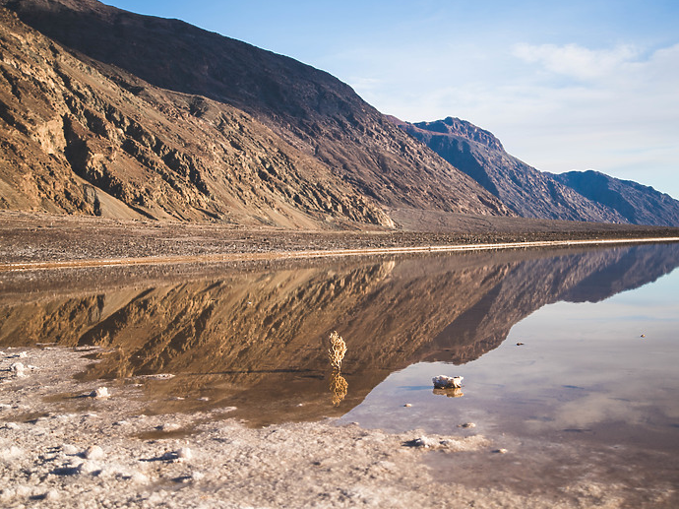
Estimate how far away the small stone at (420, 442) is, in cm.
616.0
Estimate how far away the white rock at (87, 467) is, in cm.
541.0
